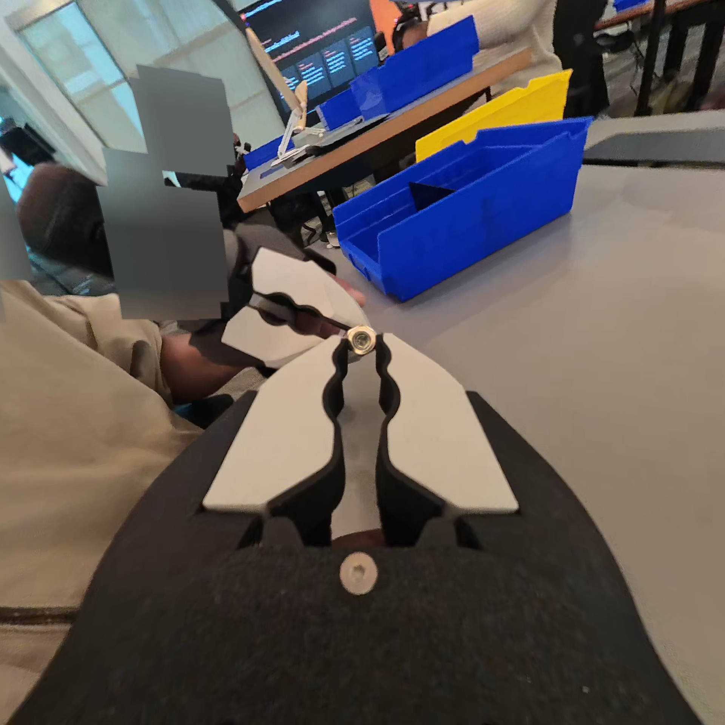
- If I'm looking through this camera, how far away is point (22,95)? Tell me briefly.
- Approximately 309.5 cm.
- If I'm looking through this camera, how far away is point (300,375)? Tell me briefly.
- Approximately 10.1 cm.
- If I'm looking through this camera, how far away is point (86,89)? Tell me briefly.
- Approximately 346.4 cm.
